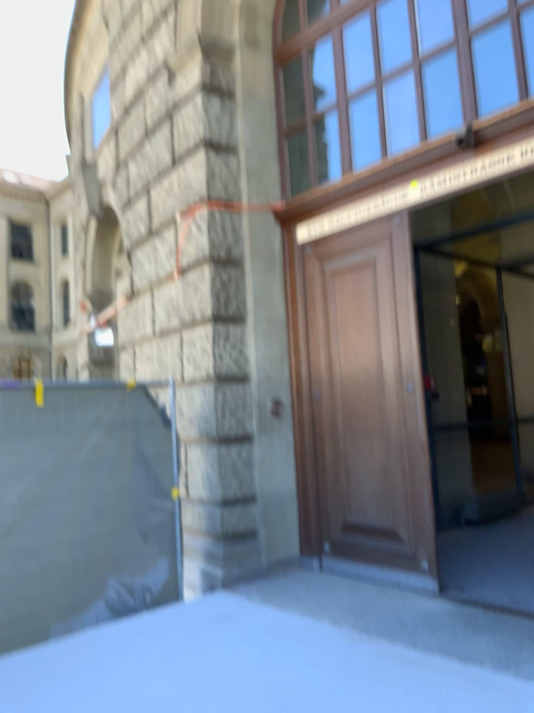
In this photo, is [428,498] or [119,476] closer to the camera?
[428,498]

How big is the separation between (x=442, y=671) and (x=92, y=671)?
190 centimetres

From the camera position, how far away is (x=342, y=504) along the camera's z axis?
495cm

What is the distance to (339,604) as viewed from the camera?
13.7ft

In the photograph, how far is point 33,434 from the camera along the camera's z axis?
4262 millimetres

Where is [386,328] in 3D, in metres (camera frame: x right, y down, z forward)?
(0.92, -0.20, 4.68)

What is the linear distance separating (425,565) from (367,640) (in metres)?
1.03

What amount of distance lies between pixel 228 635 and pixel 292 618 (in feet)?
1.53

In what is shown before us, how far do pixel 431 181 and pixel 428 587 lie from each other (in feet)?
9.55

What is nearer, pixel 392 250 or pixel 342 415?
pixel 392 250

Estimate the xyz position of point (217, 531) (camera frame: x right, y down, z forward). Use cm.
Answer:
(-42, 145, 493)

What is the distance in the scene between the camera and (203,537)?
4988 mm

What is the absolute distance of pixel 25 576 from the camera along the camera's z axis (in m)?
4.28

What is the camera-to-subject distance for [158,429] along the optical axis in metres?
4.91

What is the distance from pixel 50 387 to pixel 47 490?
2.45 feet

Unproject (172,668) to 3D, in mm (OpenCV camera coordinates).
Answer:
(-524, 1719, 3301)

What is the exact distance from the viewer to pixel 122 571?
15.7 ft

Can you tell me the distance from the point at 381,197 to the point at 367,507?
2.42 meters

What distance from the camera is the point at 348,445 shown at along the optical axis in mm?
4914

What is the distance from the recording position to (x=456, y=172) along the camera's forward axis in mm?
4172
